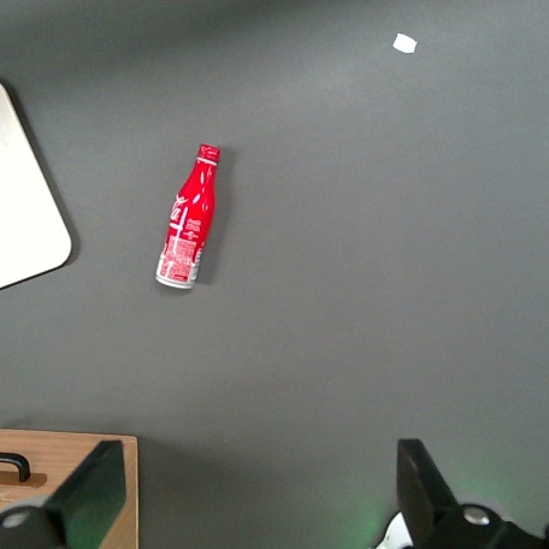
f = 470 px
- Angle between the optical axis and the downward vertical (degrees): 7
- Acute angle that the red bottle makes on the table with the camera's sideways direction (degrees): 73
